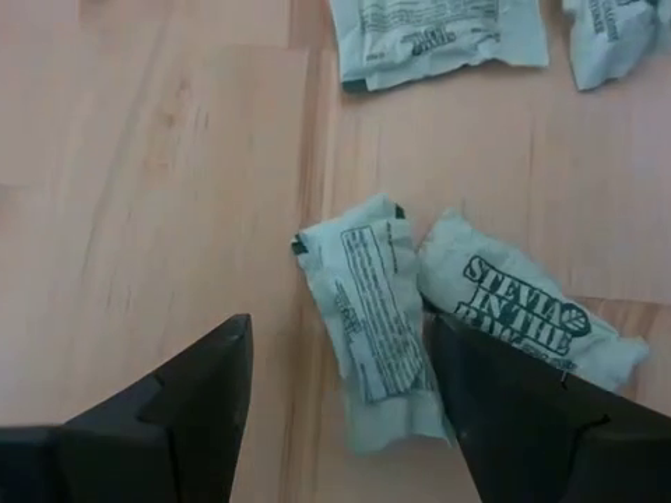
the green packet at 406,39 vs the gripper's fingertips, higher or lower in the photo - Higher.
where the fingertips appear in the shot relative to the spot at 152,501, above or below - Above.
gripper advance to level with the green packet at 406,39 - 4 centimetres.
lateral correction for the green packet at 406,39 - Right 2 centimetres.
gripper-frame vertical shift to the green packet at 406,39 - Up 7 centimetres.
